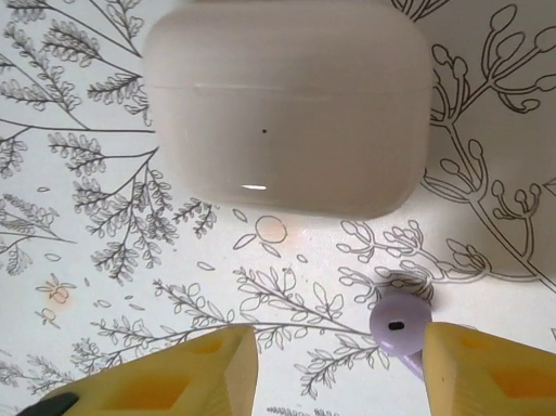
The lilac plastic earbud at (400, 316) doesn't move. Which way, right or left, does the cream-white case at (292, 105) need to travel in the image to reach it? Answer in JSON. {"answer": "right"}
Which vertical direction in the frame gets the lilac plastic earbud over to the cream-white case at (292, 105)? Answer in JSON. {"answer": "up"}
